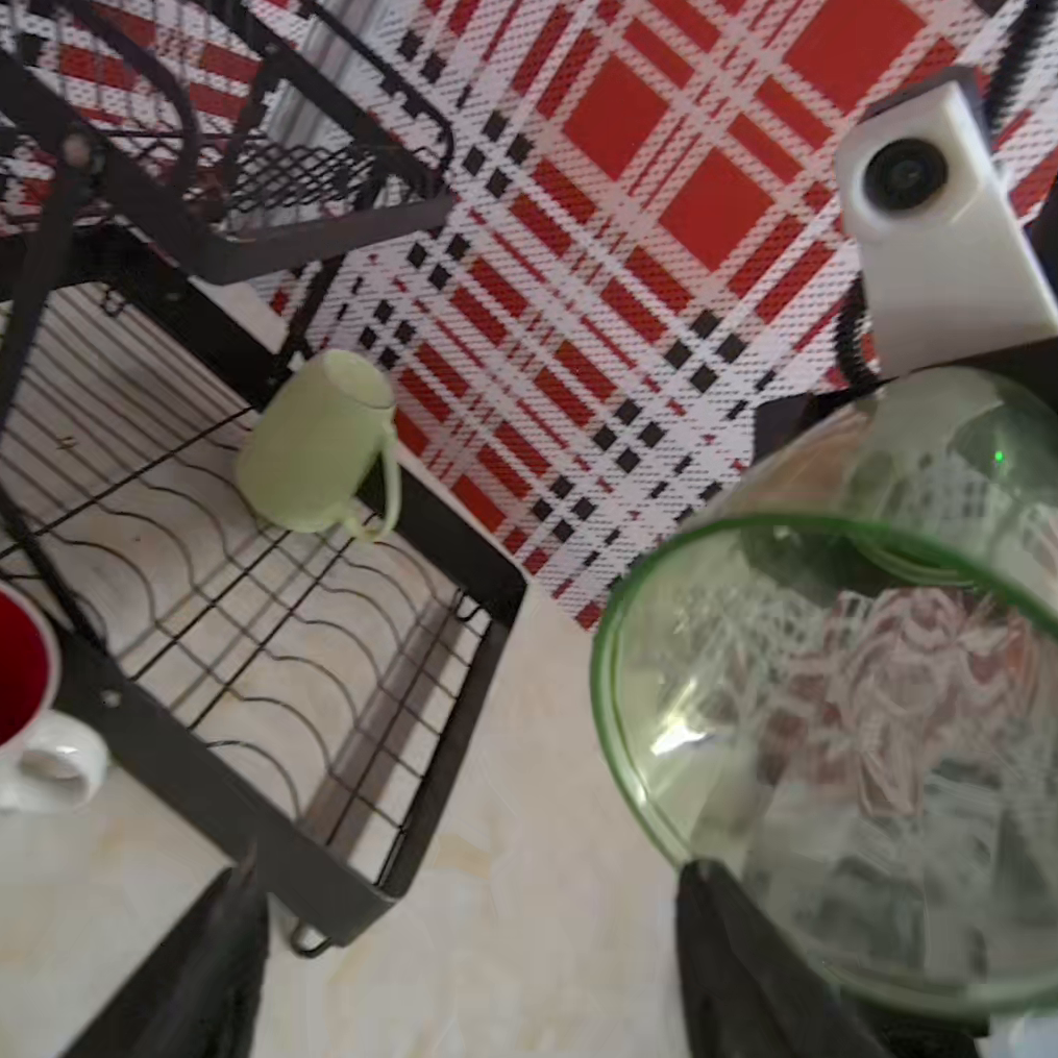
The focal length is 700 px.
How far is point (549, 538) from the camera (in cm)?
75.7
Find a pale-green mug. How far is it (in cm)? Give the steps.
Position in the image: (321, 437)
Edges: (310, 532), (336, 349)
Span in the image = √((336 − 310)² + (532 − 349)²) = 185 px
True span ≈ 12.3 cm
Distance = focal length × true span ÷ span in the image = 700 × 12.3 ÷ 185 = 46.5 cm
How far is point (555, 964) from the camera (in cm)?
42.4
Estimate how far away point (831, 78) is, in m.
0.54
